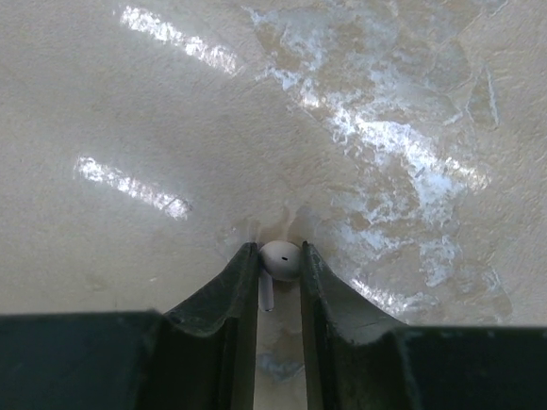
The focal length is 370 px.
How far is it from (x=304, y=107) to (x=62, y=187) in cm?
10.3

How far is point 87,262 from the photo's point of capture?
158 millimetres

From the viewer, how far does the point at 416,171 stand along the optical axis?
0.471 feet

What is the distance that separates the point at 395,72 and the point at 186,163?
88 millimetres

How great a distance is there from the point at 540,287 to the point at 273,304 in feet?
0.364

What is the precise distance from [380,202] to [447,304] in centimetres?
5.3

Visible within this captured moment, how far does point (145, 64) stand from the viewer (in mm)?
143

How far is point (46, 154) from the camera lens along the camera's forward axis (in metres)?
0.151

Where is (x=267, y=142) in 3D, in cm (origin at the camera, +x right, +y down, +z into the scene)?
(-0.2, -2.4, 14.5)

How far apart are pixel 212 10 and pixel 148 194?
75 millimetres

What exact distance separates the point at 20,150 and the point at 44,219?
0.029 metres

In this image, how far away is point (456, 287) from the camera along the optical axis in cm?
15.1

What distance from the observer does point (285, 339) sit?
0.159 metres

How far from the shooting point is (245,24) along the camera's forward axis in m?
0.138

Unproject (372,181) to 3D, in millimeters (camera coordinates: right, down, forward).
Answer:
(39, -9, 145)

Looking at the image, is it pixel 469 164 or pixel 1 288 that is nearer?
pixel 469 164

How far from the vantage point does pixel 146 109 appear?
0.478ft

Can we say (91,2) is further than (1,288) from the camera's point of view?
No

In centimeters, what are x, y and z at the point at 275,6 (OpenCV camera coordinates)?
(0.1, -7.3, 13.7)

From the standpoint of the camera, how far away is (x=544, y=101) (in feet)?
0.447
